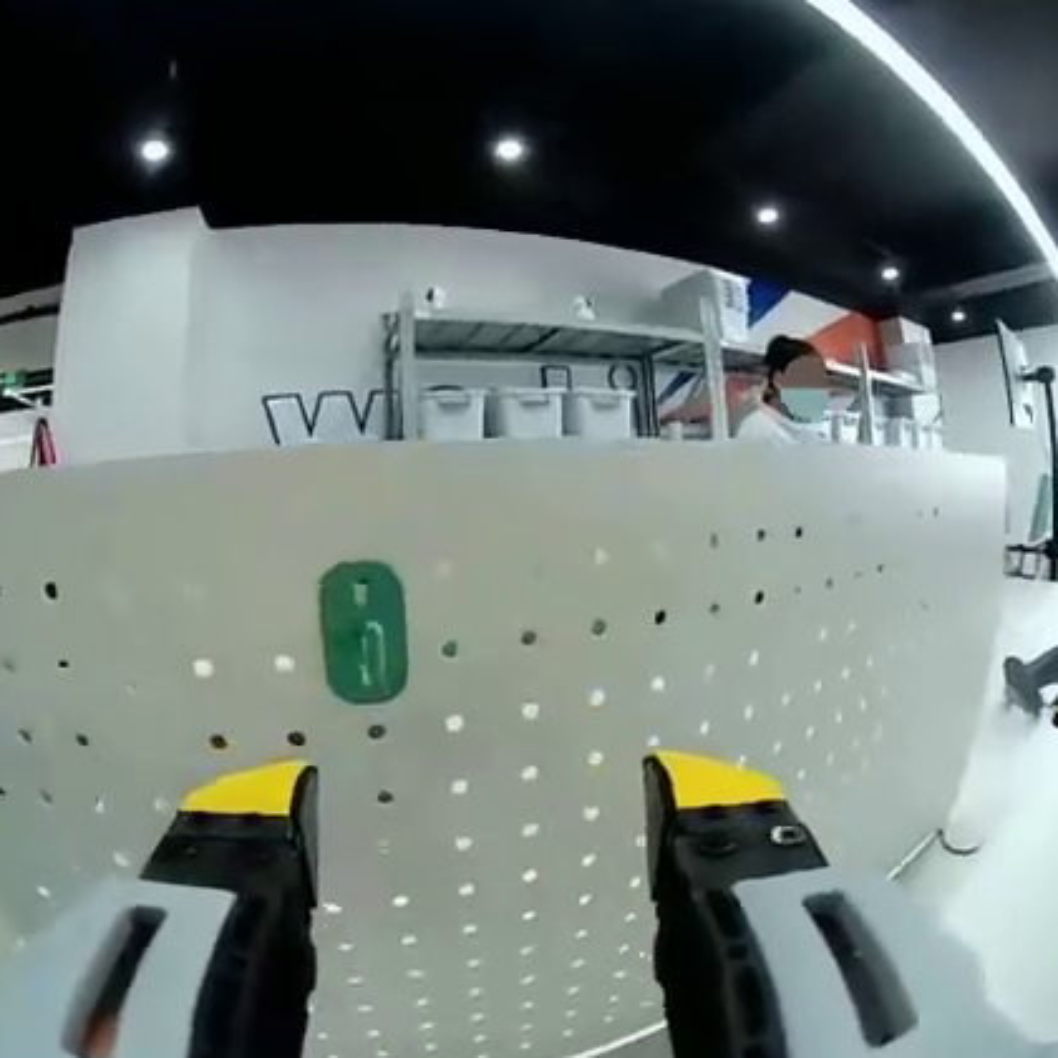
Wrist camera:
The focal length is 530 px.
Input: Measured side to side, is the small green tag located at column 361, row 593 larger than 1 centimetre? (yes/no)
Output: Yes
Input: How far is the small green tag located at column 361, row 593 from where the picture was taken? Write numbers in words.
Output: Fifteen centimetres
